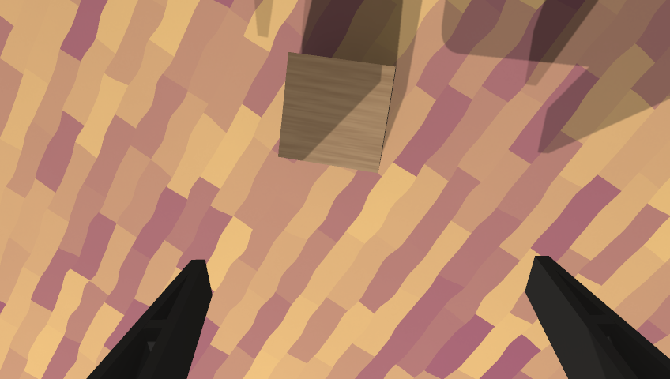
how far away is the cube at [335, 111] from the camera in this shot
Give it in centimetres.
13.9 centimetres
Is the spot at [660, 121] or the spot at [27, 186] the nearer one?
the spot at [660, 121]
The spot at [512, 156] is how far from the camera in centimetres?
16.7 centimetres
